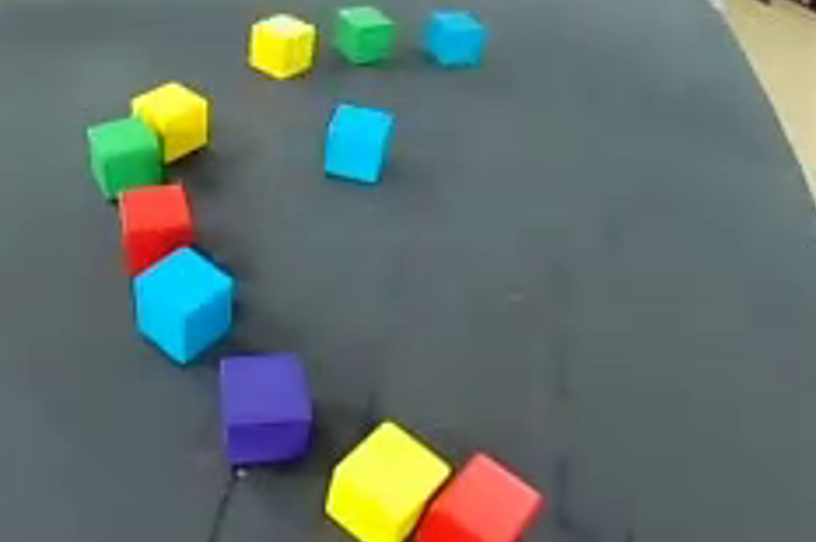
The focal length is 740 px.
I want to know how far the blue cube at (x=180, y=291) is from the yellow cube at (x=390, y=477). Report lengths in inches. 4.5 in
Work out which of the blue cube at (x=180, y=291) and the red cube at (x=467, y=529) is closer to the camera. The red cube
Could you tell me whether the purple cube at (x=264, y=386) would fit into a gap 2.1 in wide? Return a boolean. True
